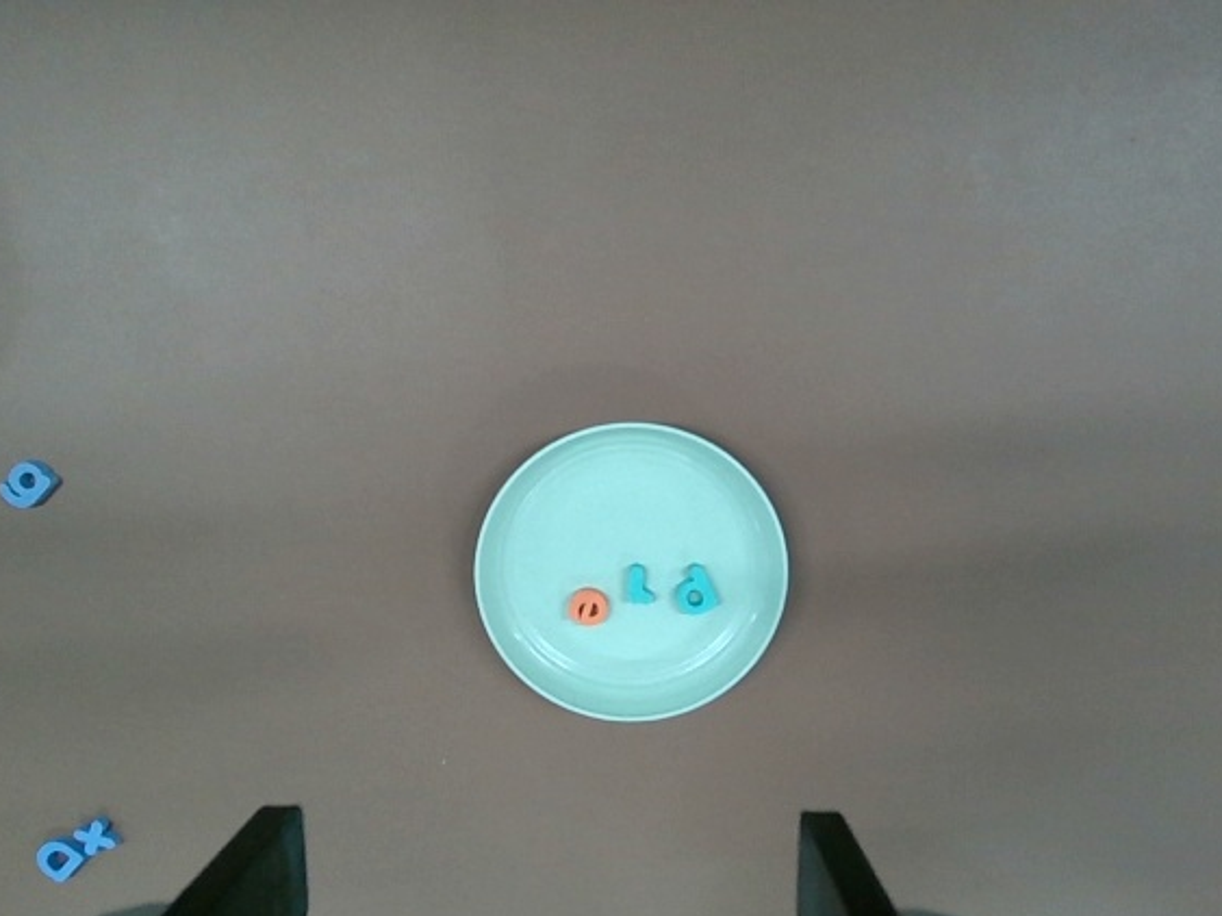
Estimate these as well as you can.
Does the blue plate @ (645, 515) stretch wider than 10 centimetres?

Yes

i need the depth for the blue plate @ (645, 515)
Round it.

The blue plate @ (645, 515) has a depth from the camera of 54 centimetres.

